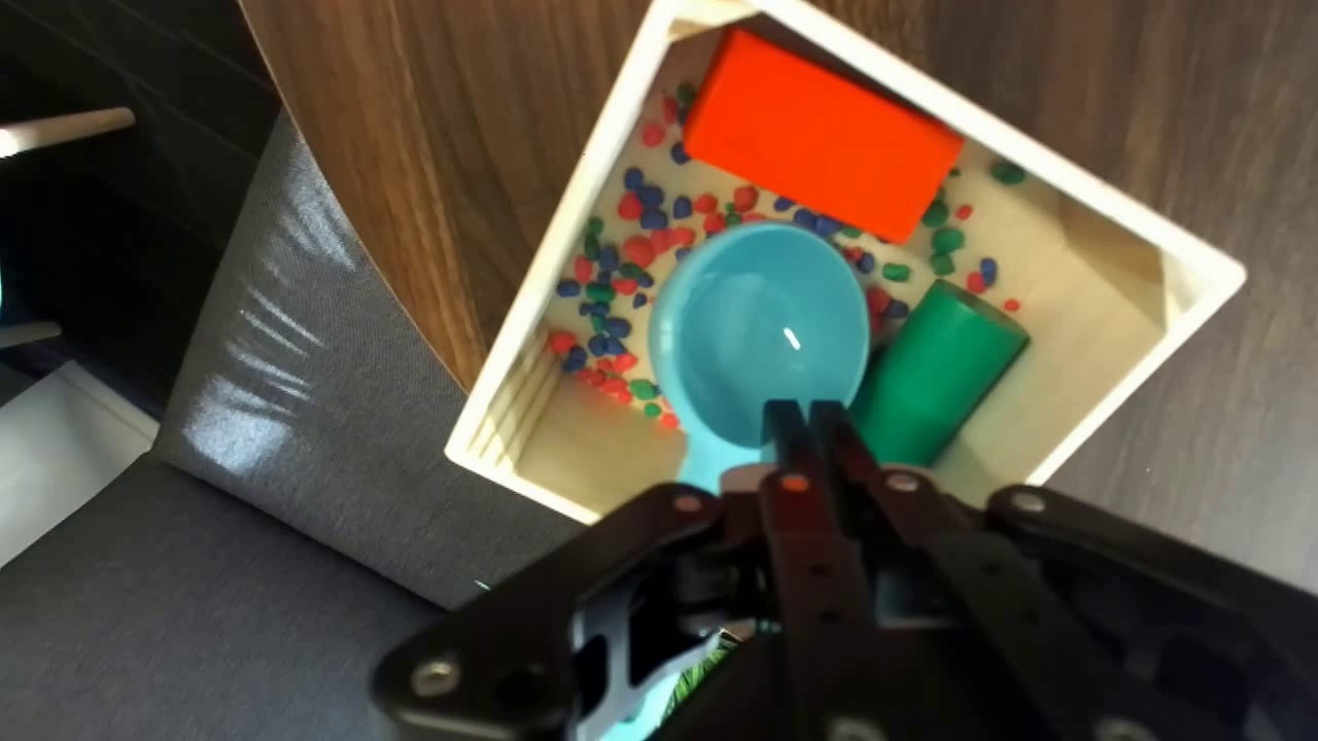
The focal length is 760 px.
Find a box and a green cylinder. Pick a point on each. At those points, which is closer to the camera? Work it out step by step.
Box: pixel (1004, 138), depth ≈ 14.6 cm
Green cylinder: pixel (943, 371), depth ≈ 20.8 cm
Compare the depths: 14.6 < 20.8
Closer: box
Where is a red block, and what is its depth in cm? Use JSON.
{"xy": [824, 134], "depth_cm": 17.5}
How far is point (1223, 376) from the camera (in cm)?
23.2
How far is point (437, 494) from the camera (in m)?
1.122
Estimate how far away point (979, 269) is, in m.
0.219
